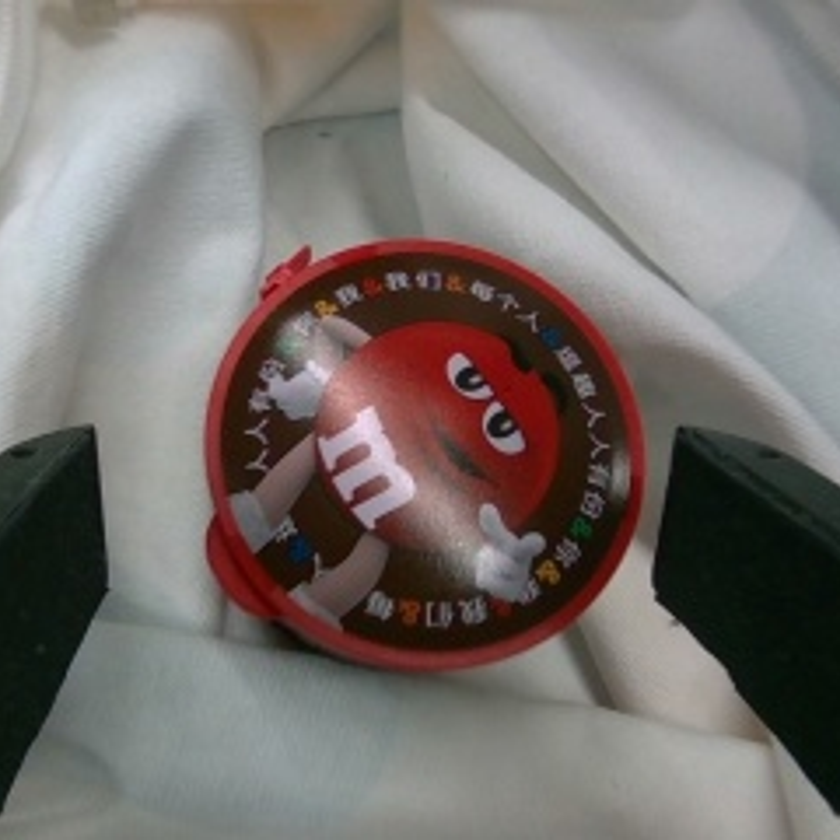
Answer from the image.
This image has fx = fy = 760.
[request] Say the depth of the round red candy tin. (in inches) Digits only.
[reply] 4.2
[request] Does a 1 in opening suffice to grasp the round red candy tin across its width?
[reply] No
